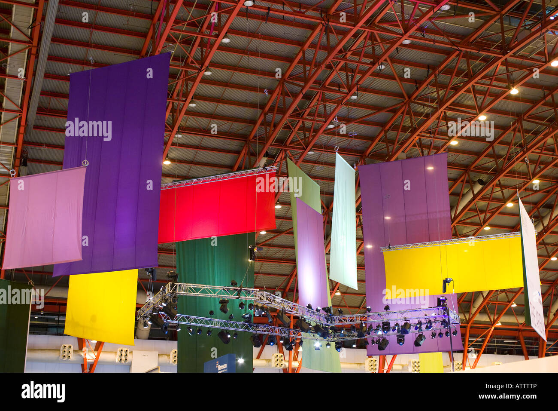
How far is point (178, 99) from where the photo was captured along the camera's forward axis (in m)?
20.4

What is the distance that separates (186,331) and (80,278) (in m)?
4.99

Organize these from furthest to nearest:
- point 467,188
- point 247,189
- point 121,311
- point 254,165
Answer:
point 467,188, point 254,165, point 247,189, point 121,311

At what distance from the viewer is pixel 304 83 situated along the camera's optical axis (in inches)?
838

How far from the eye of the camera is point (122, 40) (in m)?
19.7

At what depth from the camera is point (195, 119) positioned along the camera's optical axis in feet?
76.5

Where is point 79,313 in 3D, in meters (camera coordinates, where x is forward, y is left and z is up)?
(13.77, 4.65, -2.52)

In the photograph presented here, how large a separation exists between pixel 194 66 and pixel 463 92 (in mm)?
11430

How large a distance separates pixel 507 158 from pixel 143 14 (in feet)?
59.8

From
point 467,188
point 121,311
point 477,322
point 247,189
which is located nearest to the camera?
point 121,311

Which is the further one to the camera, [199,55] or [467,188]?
[467,188]

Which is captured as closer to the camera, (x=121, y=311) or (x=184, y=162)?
(x=121, y=311)

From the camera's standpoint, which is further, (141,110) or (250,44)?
(250,44)

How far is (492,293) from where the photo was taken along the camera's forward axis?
34.1 m

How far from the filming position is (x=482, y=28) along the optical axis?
838 inches

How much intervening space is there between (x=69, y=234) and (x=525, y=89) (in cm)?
2089

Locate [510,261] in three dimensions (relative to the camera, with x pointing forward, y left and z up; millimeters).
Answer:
(18328, -7176, -1726)

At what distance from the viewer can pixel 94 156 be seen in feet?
37.9

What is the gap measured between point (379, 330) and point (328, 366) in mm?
2267

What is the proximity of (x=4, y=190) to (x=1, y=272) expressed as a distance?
516 cm

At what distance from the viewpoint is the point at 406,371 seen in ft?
107

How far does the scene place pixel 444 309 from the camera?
17703mm

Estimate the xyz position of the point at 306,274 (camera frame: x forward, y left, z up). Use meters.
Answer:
(16.09, -0.74, -1.88)
